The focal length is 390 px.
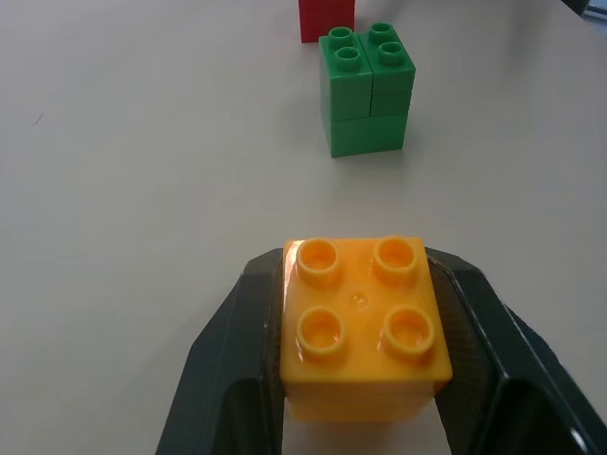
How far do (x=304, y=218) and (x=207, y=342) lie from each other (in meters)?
0.089

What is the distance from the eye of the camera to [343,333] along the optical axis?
0.227 feet

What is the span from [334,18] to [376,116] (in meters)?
0.098

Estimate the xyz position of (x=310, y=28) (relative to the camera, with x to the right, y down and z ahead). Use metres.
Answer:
(0.004, -0.116, 0.225)

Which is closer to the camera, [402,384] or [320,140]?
[402,384]

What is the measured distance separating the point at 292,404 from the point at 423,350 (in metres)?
0.032

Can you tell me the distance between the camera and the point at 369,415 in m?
0.086

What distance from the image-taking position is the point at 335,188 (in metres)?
0.158

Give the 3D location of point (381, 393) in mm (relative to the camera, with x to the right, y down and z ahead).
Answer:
(15, 33, 75)

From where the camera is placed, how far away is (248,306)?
72mm

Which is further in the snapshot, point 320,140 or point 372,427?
point 320,140

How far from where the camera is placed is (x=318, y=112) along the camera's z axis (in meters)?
0.190

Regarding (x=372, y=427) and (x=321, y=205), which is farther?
(x=321, y=205)

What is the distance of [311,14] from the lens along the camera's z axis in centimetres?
21.8

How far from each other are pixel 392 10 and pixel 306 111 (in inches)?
4.64

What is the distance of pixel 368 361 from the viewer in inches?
2.78

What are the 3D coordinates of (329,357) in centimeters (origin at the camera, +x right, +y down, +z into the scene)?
(0.5, 2.4, 6.9)

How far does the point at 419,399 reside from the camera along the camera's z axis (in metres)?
0.077

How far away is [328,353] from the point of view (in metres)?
0.068

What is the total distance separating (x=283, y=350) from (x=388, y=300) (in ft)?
0.077

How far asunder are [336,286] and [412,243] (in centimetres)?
1.9
